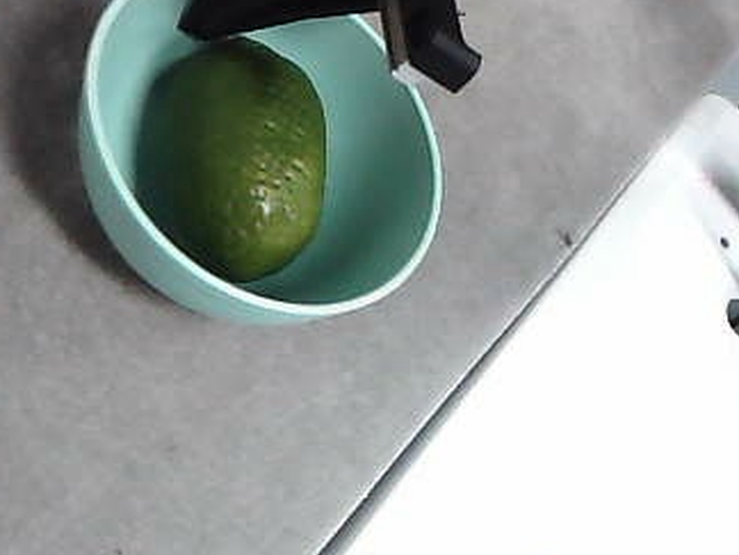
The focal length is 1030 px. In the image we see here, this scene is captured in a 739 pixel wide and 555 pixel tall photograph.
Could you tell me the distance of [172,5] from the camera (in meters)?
0.325

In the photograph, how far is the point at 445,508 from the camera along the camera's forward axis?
37.4cm

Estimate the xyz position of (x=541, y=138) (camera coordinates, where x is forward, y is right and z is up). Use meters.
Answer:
(0.466, 0.074, 0.060)

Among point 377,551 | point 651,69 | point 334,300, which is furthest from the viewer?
point 651,69

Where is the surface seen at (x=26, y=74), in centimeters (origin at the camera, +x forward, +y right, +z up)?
(33.9, -11.3, 6.7)

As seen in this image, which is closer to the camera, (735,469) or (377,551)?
(377,551)

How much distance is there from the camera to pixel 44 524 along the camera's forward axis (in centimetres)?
29.3

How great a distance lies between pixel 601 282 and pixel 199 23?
0.705ft

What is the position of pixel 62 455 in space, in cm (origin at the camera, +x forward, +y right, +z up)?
(30.3, -9.2, -5.4)

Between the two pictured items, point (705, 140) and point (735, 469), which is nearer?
point (735, 469)

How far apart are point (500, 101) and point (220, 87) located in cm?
17.4

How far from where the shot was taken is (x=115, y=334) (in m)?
0.326

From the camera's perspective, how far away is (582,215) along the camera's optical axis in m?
0.464

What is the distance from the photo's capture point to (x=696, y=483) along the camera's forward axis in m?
0.449

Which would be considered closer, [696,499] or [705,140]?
[696,499]

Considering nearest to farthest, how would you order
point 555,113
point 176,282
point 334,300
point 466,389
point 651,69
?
point 176,282 → point 334,300 → point 466,389 → point 555,113 → point 651,69

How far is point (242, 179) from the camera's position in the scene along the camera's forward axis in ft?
1.018

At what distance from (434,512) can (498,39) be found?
216mm

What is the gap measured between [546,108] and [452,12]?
19.8cm

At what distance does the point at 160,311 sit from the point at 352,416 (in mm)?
78

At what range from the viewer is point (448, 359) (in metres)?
0.397

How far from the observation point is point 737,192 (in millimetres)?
531

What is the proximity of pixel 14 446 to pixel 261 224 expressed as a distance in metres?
0.099
